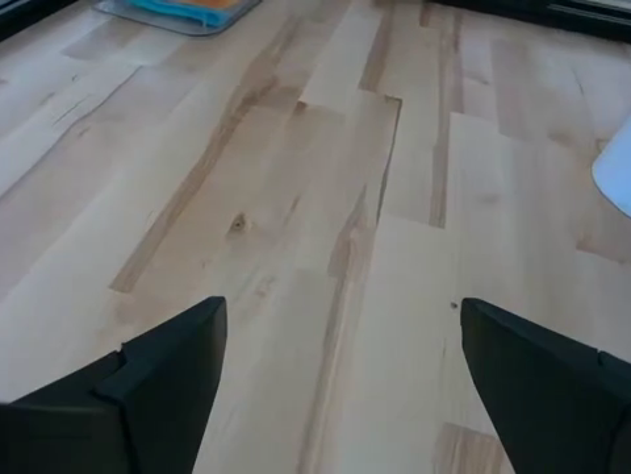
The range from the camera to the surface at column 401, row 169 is 32 centimetres.
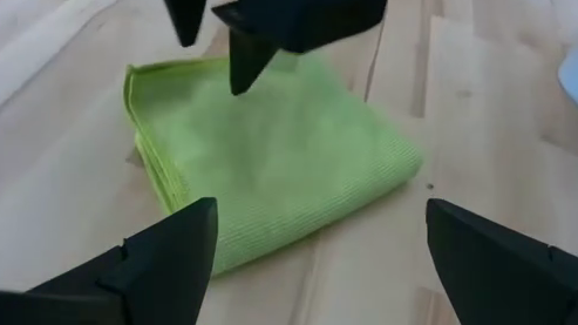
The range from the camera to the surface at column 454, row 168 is 26 centimetres.
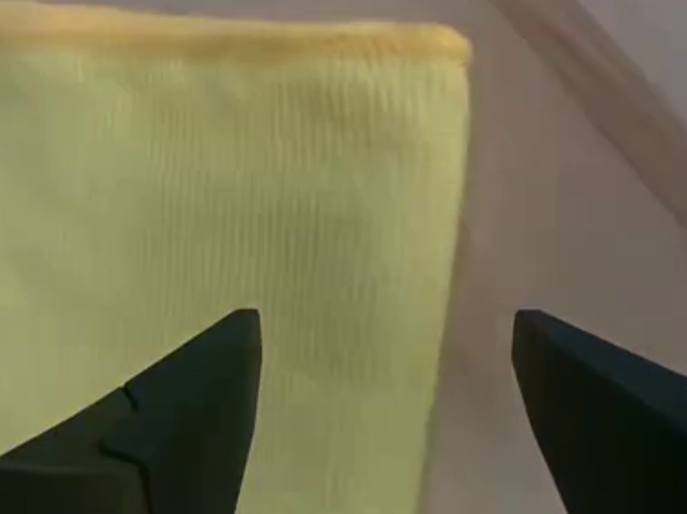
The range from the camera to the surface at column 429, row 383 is 12 centimetres.
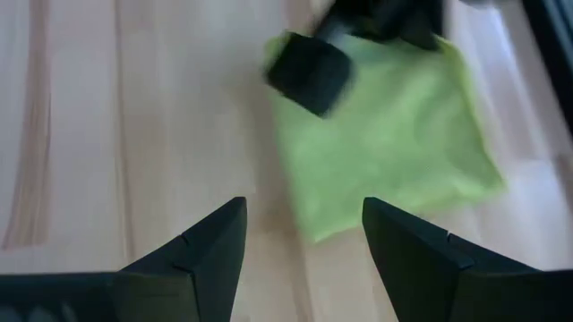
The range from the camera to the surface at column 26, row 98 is 23 centimetres.
